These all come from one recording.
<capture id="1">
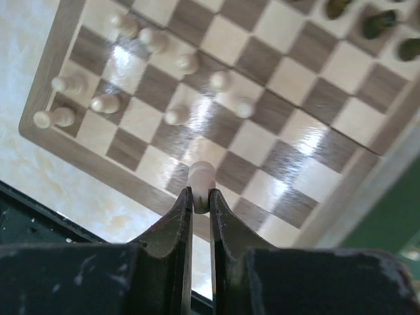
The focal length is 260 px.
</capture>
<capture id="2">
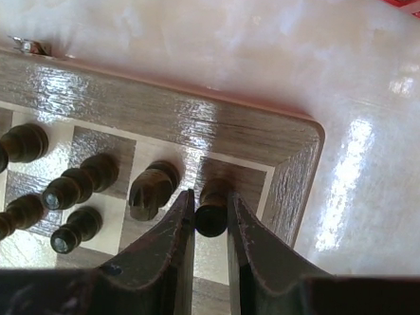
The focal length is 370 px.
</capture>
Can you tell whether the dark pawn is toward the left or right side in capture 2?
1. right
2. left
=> 2
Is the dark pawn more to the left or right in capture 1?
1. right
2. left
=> 1
